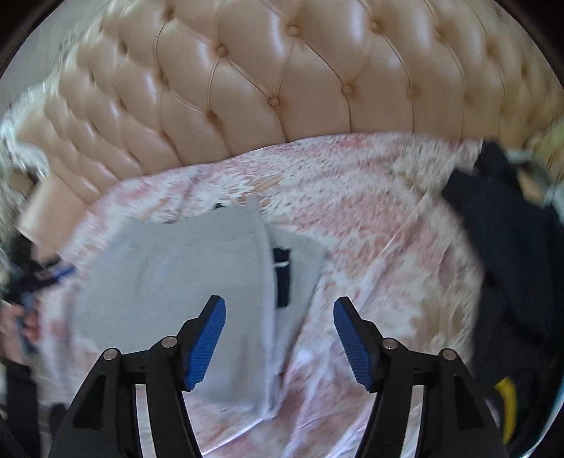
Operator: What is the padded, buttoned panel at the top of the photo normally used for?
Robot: Leaning back against
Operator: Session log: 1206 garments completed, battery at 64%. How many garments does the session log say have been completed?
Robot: The log says 1206 garments have been completed.
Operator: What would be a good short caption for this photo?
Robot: Grey fabric on a flowery bedspread
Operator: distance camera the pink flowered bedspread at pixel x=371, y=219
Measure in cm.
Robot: 22.1
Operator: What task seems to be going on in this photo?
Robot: Folding a grey cloth item
